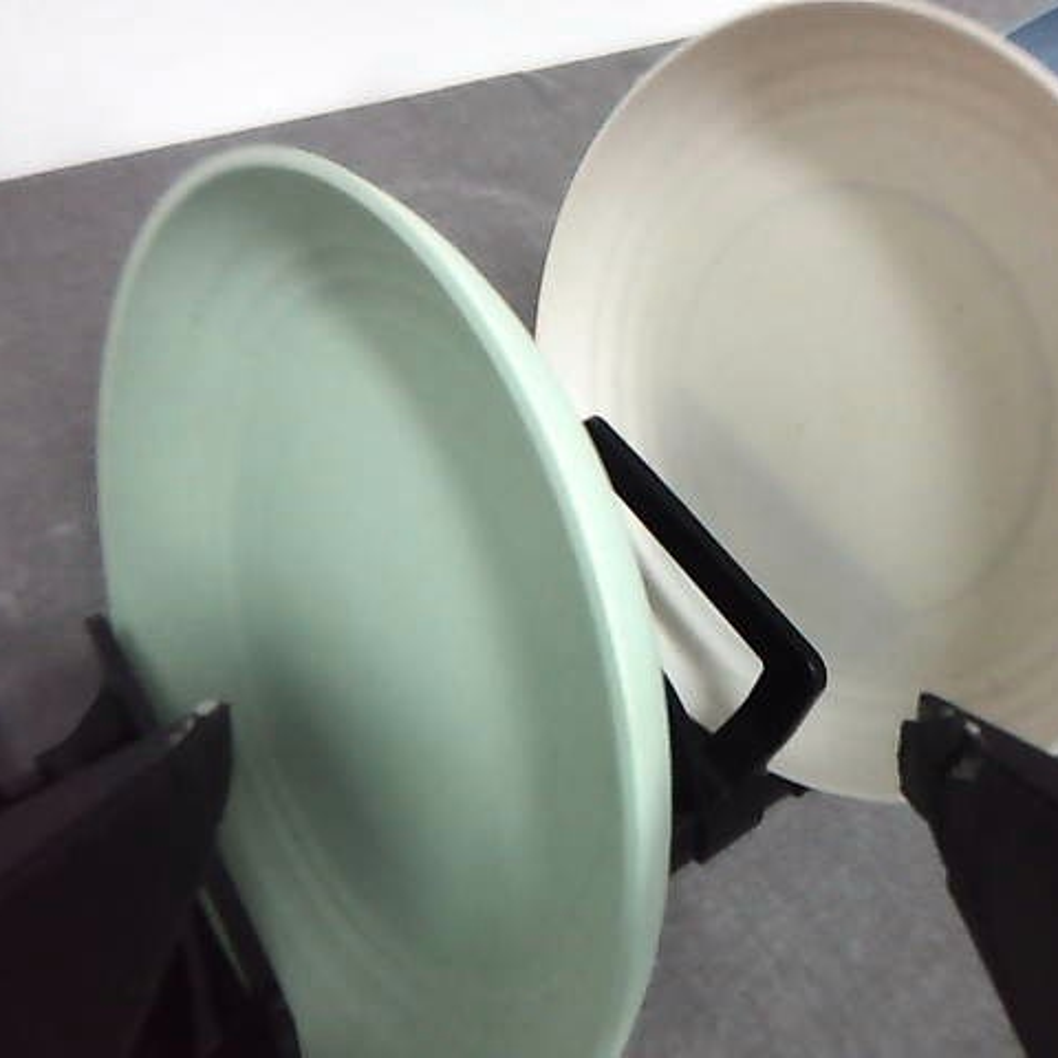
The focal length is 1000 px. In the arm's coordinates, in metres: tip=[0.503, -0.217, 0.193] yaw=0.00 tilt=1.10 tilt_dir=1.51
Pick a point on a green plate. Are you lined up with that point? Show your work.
Green plate: pixel (369, 549)
Going straight down, the gripper lands at: (539, 918)
Error right in the picture ≈ -0.040 m
Error up in the picture ≈ 0.080 m
Picture right, in the arm's axes = (cos(yaw), sin(yaw)) = (cos(0.00), sin(0.00)) = (1.000, 0.000)
Picture up, in the arm's axes = (-sin(yaw), cos(yaw)) = (0.000, 1.000)
Move = error right · picture right + error up · picture up = -0.040 · (1.000, 0.000) + 0.080 · (0.000, 1.000) = (-0.040, 0.080) m
Goal = tip + move = (0.503, -0.217) + (-0.040, 0.080) = (0.463, -0.137) m
Length of the move = √((-0.040)² + 0.080²) = 0.089 m
Lined up (within 0.02 m)? 0.089 ≥ 0.02, so no
